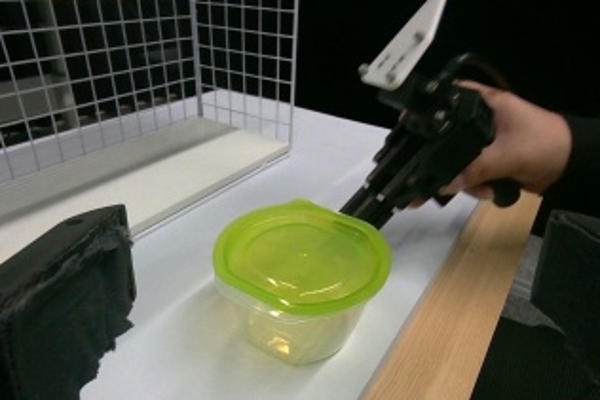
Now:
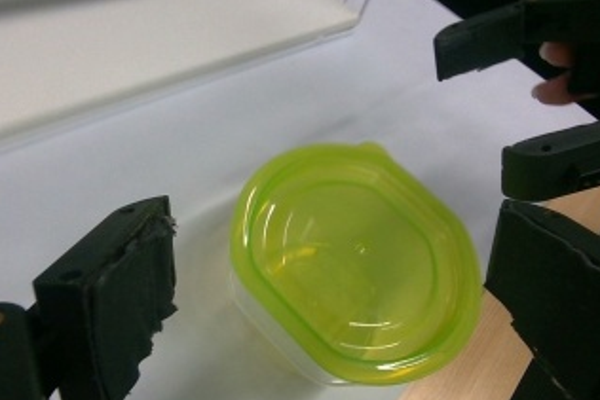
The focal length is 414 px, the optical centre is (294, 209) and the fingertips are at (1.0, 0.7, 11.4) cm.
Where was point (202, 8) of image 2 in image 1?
[175, 168]
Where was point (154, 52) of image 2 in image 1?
[147, 201]
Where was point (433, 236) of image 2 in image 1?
[352, 235]
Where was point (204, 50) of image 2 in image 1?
[181, 191]
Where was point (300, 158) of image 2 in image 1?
[248, 218]
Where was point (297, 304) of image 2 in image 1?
[264, 286]
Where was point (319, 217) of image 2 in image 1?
[271, 246]
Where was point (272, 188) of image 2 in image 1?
[235, 240]
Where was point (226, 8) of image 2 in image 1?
[193, 164]
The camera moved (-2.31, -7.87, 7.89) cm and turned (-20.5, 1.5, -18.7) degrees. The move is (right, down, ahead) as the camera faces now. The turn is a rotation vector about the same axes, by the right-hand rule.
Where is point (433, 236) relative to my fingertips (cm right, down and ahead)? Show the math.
In image 1: (352, 235)
Lens distortion: small
Without the rotation = (352, 235) rotated by (20.5, -1.5, 18.7) degrees = (356, 103)
Shift in y = 103 − 236 = -133 px
Pixels from centre = 103 − 209 = -106 px
Depth = (focal length × move down − pixels from centre × move ahead) / shift = (414 × (-7.87) − (-106) × 7.89) / (-133) = (-3258.18 − (-836.34)) / (-133) = -2421.84 / (-133) = 18.2 cm
Right of the camera = (x − centre x) × depth / focal length = (433 − 294) × 18.2 / 414 = 6.1 cm
Down from the camera = (y − centre y) × depth / focal length = (236 − 209) × 18.2 / 414 = 1.2 cm
Offset = (right, down, depth) − fingertips = (6.1, 1.2, 18.2) − (1.0, 0.7, 11.4) = (5.1, 0.5, 6.8) cm
If I closed now, would that point be between the fingertips? no
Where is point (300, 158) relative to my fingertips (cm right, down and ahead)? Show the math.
In image 1: (248, 218)
Lens distortion: small
Without the rotation = (248, 218) rotated by (20.5, -1.5, 18.7) degrees = (259, 48)
Shift in y = 48 − 158 = -110 px
Pixels from centre = 48 − 209 = -161 px
Depth = (focal length × move down − pixels from centre × move ahead) / shift = (414 × (-7.87) − (-161) × 7.89) / (-110) = (-3258.18 − (-1270.29)) / (-110) = -1987.89 / (-110) = 18.1 cm
Right of the camera = (x − centre x) × depth / focal length = (300 − 294) × 18.1 / 414 = 0.3 cm
Down from the camera = (y − centre y) × depth / focal length = (158 − 209) × 18.1 / 414 = -2.2 cm
Offset = (right, down, depth) − fingertips = (0.3, -2.2, 18.1) − (1.0, 0.7, 11.4) = (-0.7, -2.9, 6.7) cm
If I closed now, would that point be between the fingertips? no
